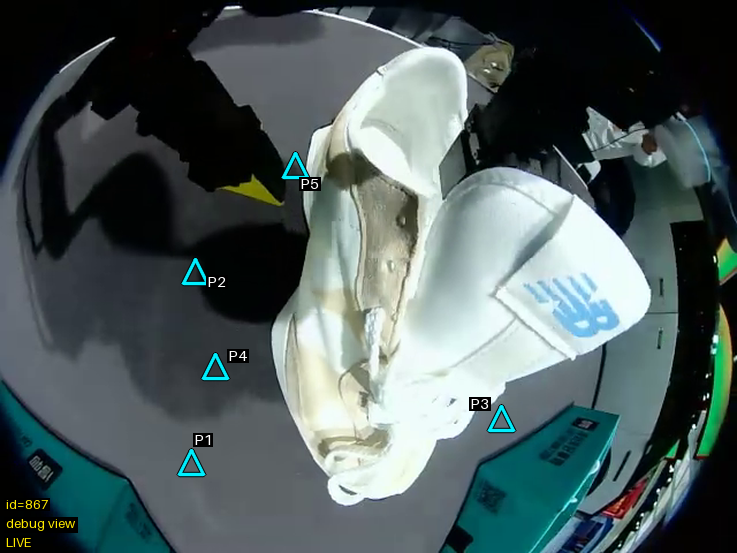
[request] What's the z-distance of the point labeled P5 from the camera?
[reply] Around 167 millimeters.
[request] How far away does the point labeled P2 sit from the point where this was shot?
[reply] About 137 millimeters from the camera.
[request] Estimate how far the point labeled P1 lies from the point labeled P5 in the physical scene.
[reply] Around 254 millimeters, point to point.
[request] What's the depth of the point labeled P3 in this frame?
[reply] Its depth is about 243 millimeters.
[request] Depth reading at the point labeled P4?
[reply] 139 millimeters from the camera.
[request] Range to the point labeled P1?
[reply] Somewhere near 120 millimeters.
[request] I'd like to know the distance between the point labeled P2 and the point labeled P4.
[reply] The distance is about 67 millimeters.
